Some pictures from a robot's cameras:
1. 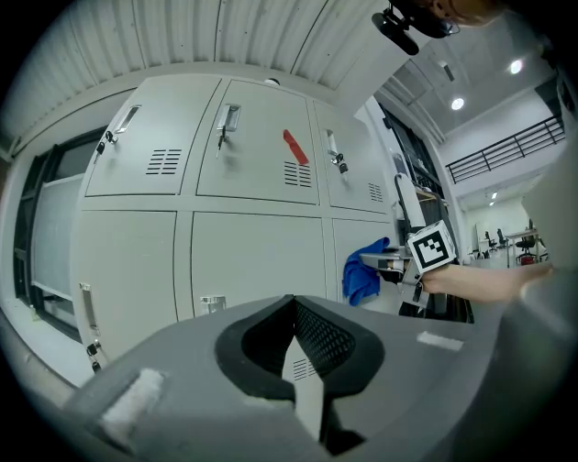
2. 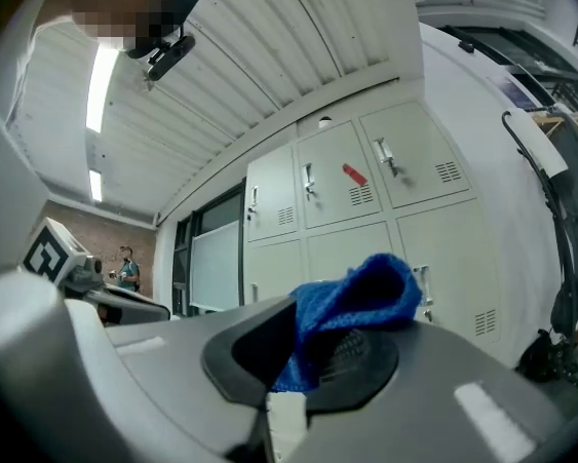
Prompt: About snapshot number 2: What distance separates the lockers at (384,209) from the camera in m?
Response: 0.408

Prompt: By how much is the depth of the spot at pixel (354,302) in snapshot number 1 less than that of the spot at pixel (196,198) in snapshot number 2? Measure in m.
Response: 2.320

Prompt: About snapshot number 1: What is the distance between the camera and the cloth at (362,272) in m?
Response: 0.301

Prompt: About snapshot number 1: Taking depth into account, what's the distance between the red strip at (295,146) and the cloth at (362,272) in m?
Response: 0.352

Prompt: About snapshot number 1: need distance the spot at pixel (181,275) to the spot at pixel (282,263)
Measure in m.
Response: 0.179

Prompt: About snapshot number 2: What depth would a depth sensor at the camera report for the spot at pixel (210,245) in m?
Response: 2.357

